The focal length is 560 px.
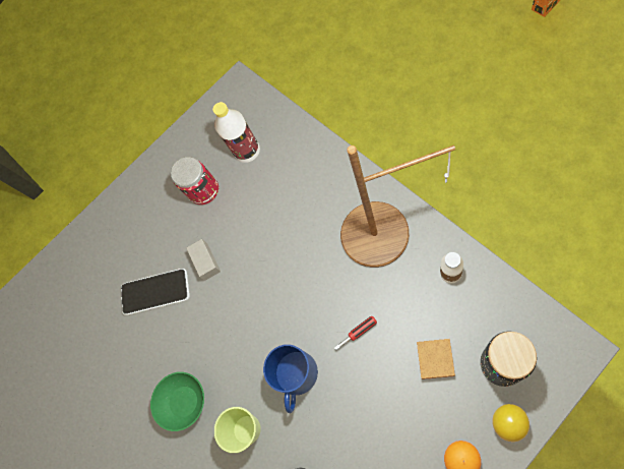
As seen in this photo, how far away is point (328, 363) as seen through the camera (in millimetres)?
1168

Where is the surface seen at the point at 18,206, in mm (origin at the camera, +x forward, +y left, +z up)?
(2403, 1232, 121)

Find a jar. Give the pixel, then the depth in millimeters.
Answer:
[508, 358], 963 millimeters

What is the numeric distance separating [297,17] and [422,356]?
1.83 meters

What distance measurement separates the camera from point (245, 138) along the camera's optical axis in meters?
1.28

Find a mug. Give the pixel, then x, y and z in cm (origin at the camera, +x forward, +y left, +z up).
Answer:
(290, 372), at (117.3, 4.5, -28.9)

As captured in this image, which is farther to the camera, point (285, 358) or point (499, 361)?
point (285, 358)

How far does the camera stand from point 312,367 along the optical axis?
111.4 centimetres

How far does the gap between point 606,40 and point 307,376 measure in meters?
1.89

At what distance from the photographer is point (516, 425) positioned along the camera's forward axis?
99.9 cm

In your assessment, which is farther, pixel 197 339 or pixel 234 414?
pixel 197 339

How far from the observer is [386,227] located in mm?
1226

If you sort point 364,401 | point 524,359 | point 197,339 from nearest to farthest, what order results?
point 524,359 → point 364,401 → point 197,339

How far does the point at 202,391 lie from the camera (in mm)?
1167

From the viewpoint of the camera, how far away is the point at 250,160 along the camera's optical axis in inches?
53.55

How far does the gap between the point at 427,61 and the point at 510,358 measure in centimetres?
159.4

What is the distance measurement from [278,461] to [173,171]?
0.66 m

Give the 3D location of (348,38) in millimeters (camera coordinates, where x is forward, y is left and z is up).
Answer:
(2368, -155, 842)

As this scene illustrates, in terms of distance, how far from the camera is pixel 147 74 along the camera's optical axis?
2.51m
